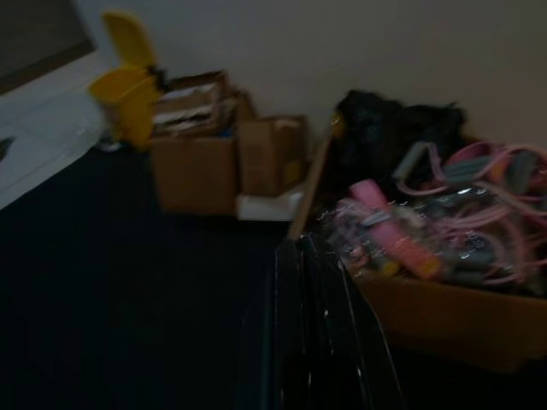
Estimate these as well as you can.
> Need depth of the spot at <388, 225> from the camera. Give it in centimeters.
60.1cm.
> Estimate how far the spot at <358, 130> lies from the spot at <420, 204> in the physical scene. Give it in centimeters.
21.6cm.
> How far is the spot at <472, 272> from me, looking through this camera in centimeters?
59.5cm.
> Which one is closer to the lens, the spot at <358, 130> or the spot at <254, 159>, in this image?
The spot at <358, 130>.
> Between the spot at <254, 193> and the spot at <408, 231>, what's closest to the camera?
The spot at <408, 231>.
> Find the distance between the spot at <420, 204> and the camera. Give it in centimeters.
71.7cm.
